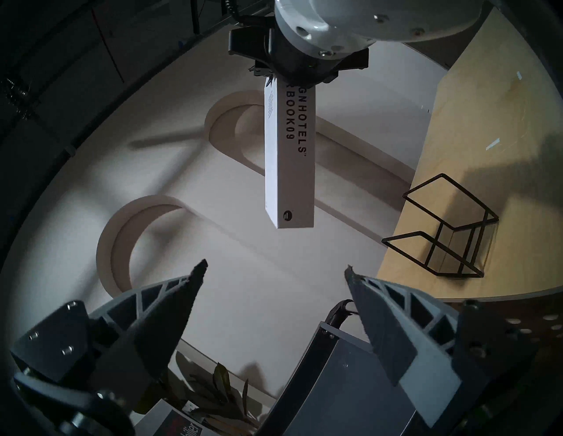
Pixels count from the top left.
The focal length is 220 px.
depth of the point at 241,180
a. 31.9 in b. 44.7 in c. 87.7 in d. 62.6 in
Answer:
d
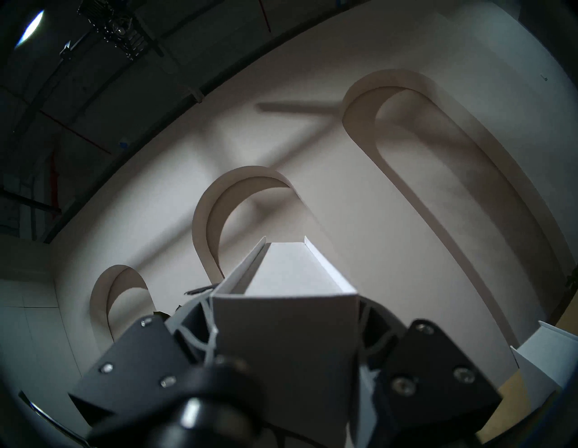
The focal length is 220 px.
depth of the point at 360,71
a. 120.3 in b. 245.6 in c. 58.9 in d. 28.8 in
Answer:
c
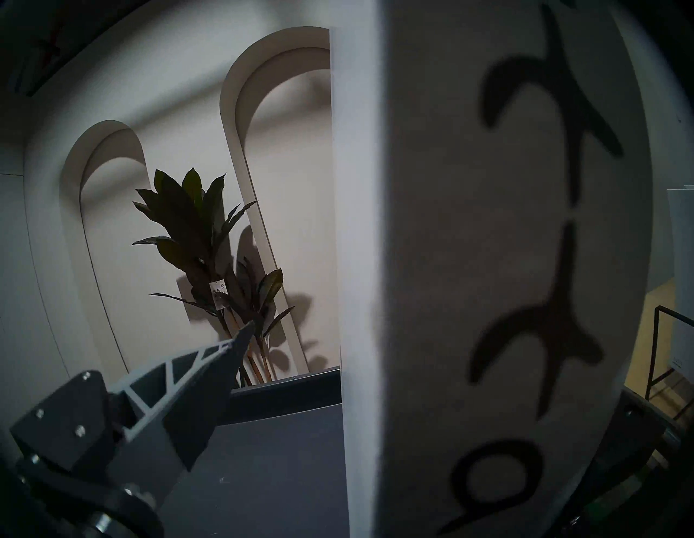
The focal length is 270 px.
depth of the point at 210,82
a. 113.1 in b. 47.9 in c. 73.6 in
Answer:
b
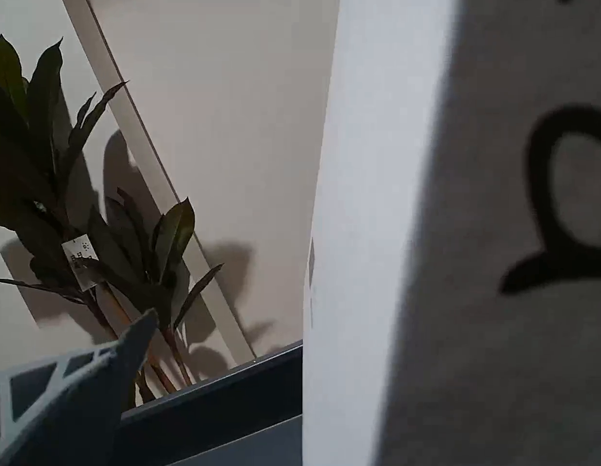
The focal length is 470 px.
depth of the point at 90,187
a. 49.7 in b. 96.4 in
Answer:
a
